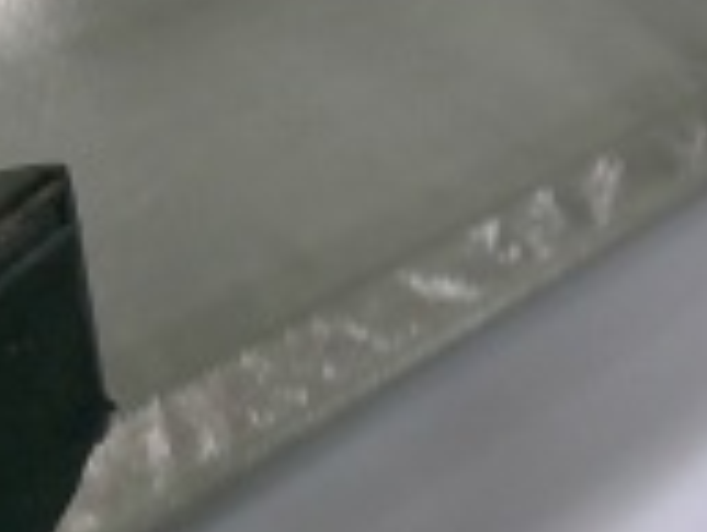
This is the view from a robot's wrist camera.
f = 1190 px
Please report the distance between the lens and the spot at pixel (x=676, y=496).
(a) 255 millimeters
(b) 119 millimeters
a

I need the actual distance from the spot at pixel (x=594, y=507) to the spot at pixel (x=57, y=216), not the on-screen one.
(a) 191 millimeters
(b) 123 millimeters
a

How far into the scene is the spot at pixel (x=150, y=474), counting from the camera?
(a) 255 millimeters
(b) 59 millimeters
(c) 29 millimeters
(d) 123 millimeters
a

